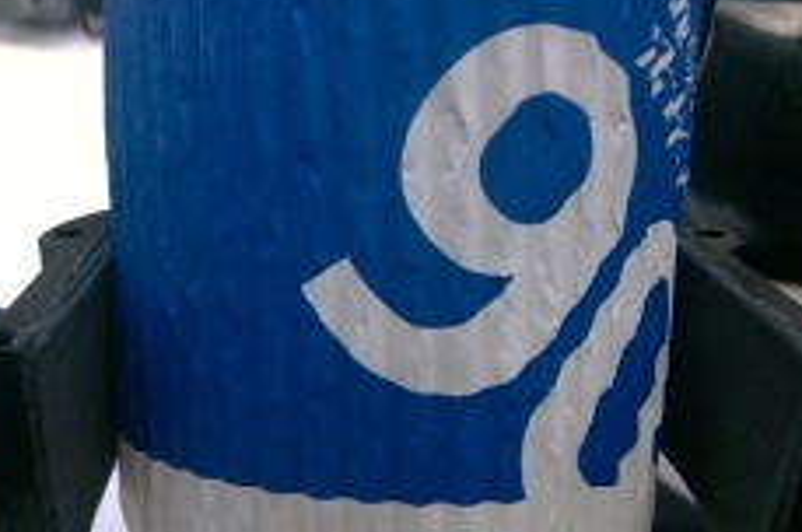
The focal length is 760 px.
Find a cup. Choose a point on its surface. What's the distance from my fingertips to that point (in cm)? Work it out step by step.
Where the fingertips would meet: at (377, 301), depth ≈ 11.4 cm
Cup: at (393, 215), depth ≈ 7.0 cm
Ahead = object depth - fingertip depth = 7.0 - 11.4 = -4.4 cm
Right of the fingertips ≈ -0.2 cm
Down from the fingertips ≈ -1.1 cm
Total distance = √(ahead² + right² + down²) = √((-4.4)² + (-0.2)² + (-1.1)²) = 4.5 cm
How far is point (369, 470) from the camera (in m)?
0.074
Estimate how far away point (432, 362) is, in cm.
7.2
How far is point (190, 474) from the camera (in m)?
0.081
